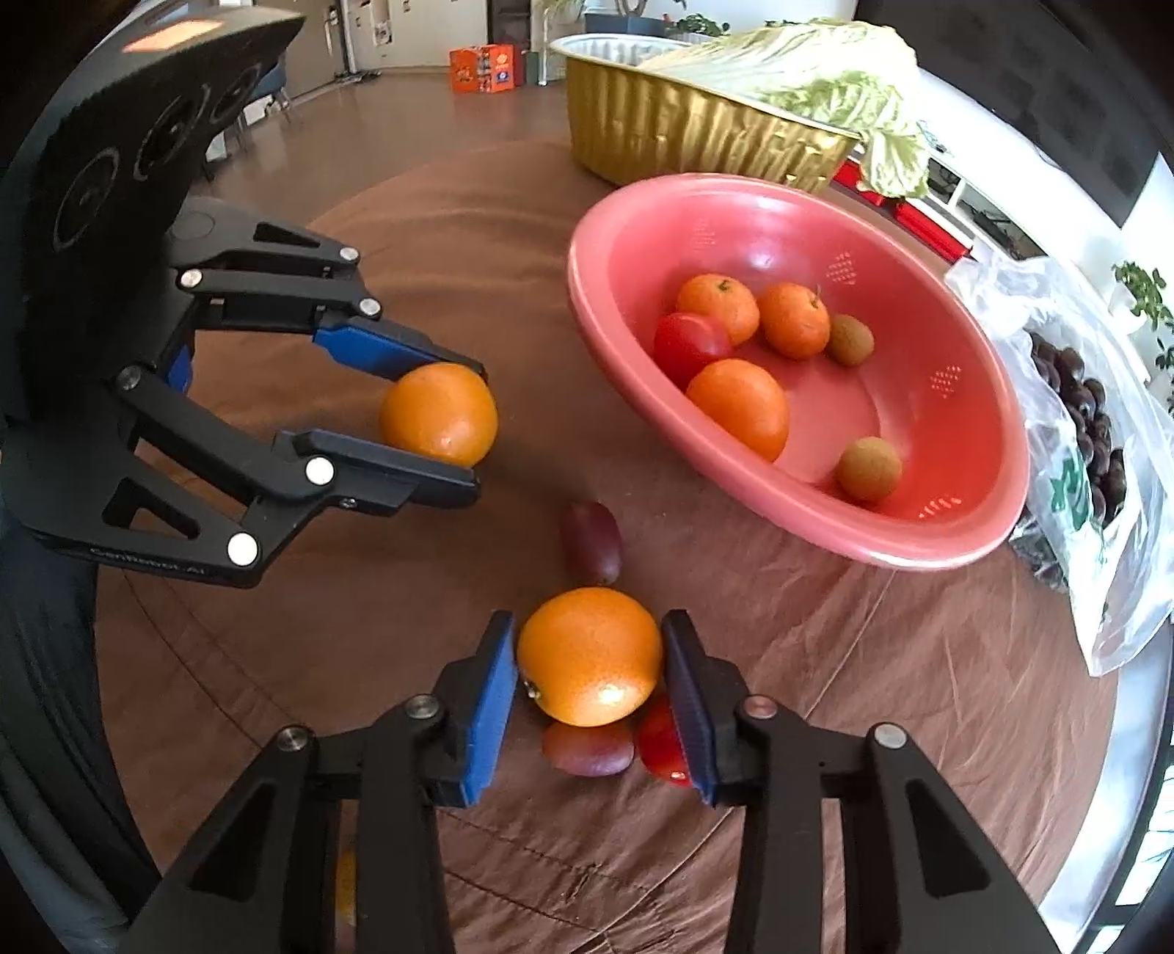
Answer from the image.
Query: To centre the red bowl at x=935, y=392 in view, should the wrist camera pan left or right?
Result: right
Query: If a grayscale depth render shows close things white and distant things black, which would be whiter, the red tomato at x=687, y=343 or the large orange at x=588, y=647?
Result: the large orange
